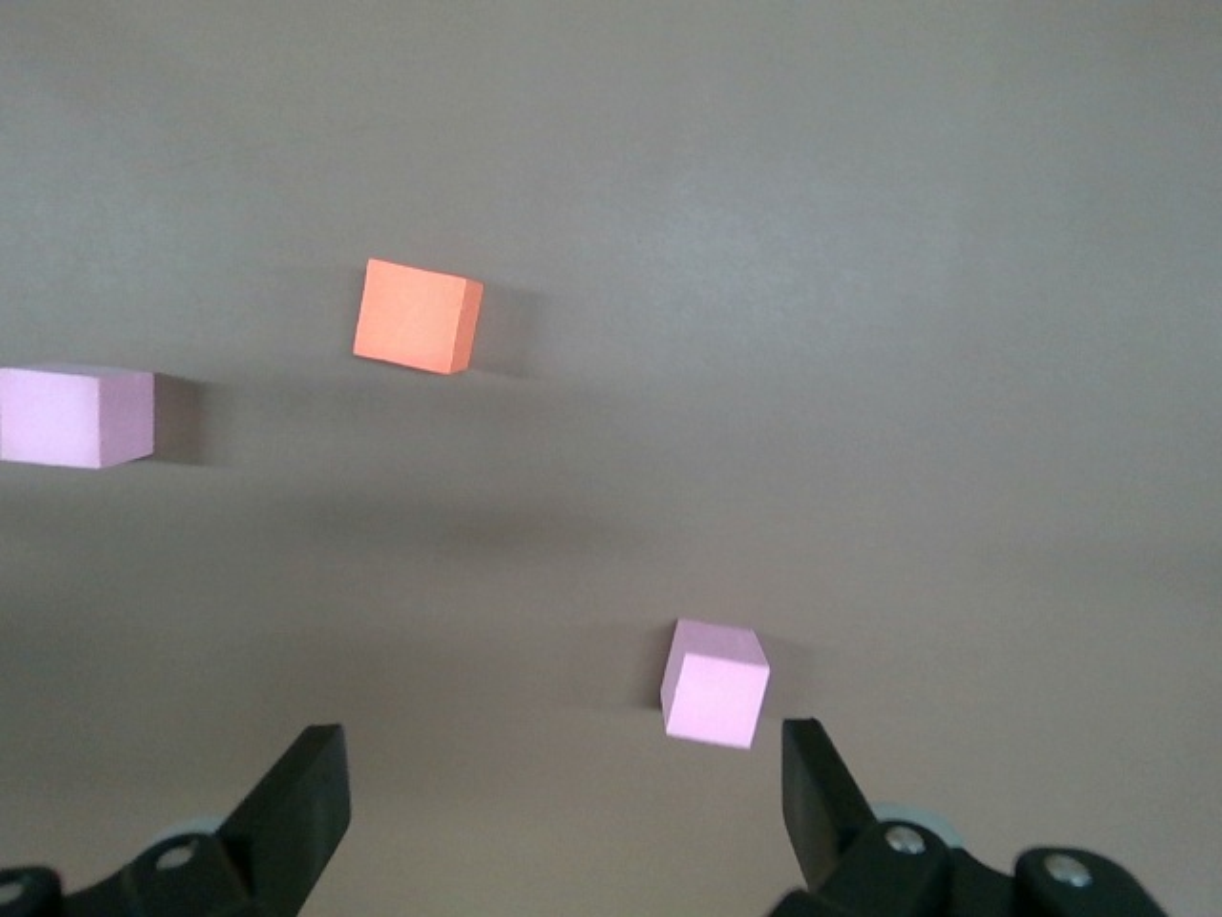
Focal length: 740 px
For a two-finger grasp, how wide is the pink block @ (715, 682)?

0.071 meters

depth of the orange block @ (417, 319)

0.456 meters

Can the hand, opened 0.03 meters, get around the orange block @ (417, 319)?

no

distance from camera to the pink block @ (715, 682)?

0.501 meters

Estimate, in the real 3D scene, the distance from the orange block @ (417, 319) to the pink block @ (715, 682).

0.308 meters

